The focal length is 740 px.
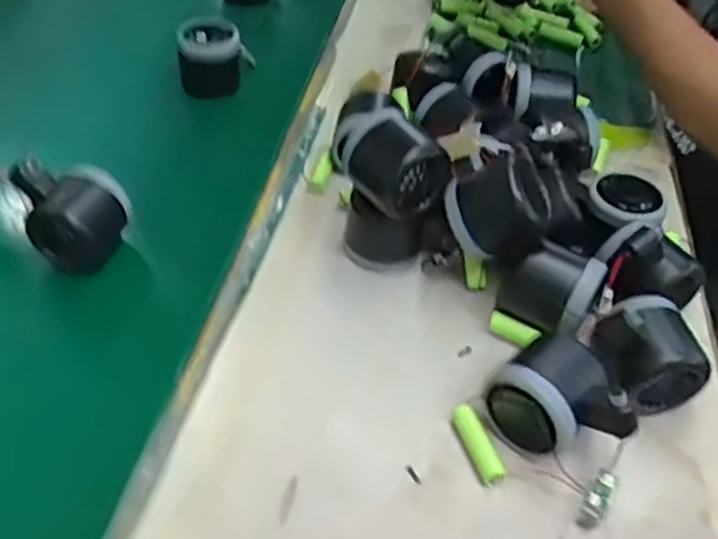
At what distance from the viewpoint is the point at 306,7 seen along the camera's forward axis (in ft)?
3.096

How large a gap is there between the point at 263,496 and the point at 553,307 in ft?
0.757

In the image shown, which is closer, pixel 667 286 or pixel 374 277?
pixel 667 286

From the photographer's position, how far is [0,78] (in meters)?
1.137

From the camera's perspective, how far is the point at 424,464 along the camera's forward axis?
441 millimetres

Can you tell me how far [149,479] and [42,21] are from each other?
91.3cm

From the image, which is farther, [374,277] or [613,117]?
[613,117]

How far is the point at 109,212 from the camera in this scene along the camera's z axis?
53.2 cm

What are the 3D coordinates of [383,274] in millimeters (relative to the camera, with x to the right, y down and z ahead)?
(18, 4, 547)

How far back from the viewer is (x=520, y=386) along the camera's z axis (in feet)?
1.361

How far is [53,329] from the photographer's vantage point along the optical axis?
1.758ft

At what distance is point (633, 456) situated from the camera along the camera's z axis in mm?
432

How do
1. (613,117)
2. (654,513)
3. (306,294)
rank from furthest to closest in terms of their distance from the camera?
(613,117)
(306,294)
(654,513)

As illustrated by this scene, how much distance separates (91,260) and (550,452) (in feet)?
1.097

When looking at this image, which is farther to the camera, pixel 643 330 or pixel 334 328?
pixel 334 328

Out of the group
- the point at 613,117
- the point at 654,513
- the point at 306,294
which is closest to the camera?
the point at 654,513

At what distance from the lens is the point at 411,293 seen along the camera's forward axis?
541mm

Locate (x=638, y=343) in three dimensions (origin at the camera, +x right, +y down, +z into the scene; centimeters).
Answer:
(16.6, 4.4, 43.7)

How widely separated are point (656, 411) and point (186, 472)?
287 mm

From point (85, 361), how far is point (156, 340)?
0.053 m

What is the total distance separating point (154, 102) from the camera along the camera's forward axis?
3.416ft

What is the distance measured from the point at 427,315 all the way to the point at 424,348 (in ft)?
0.112

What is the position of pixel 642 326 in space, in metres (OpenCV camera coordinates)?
(0.168, 0.033, 0.435)
